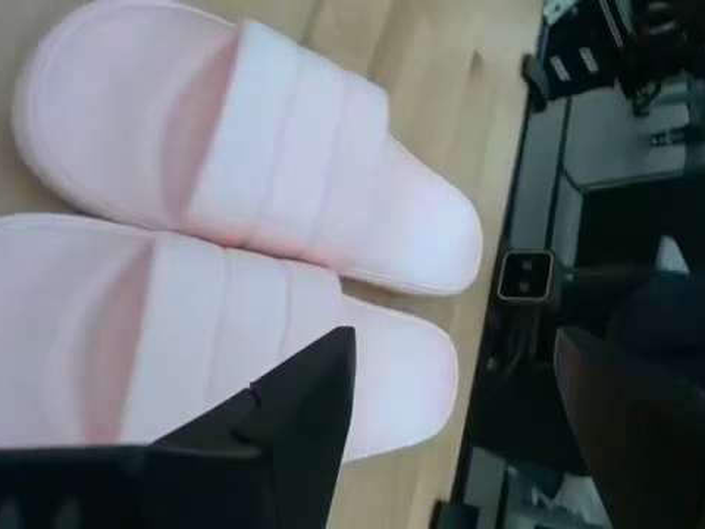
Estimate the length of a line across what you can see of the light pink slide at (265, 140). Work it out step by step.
True span ≈ 22.2 cm
Edge pixels: (19, 79), (456, 188)
Span in the image = √((456 − 19)² + (188 − 79)²) = 450 px
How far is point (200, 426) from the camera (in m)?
0.062
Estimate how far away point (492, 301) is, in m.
0.402
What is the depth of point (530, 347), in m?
0.382
